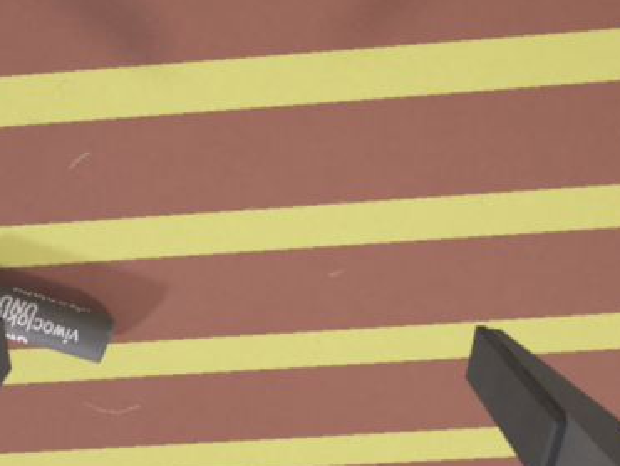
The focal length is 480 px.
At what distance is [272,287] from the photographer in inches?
6.07

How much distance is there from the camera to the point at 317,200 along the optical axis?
145mm

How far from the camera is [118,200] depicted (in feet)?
0.449

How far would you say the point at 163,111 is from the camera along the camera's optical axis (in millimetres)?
129

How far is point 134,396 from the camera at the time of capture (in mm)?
163

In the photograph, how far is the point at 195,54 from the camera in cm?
12.5

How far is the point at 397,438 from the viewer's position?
0.601ft

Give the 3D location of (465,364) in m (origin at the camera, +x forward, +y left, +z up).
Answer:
(0.174, -0.050, -0.043)

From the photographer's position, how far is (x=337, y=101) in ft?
0.443

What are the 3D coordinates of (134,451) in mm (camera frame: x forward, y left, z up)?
(172, 64, -79)

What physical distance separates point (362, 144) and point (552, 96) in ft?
0.174

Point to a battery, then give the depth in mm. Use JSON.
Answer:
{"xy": [25, 315], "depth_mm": 133}
